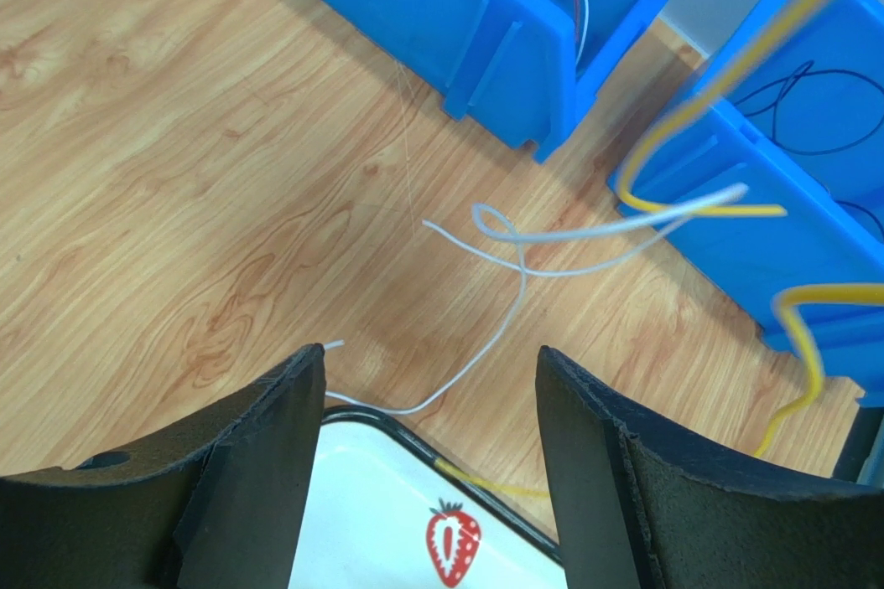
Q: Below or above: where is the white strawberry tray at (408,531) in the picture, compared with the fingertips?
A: Below
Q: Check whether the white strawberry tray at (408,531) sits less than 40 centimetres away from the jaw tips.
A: Yep
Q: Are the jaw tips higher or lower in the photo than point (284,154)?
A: Lower
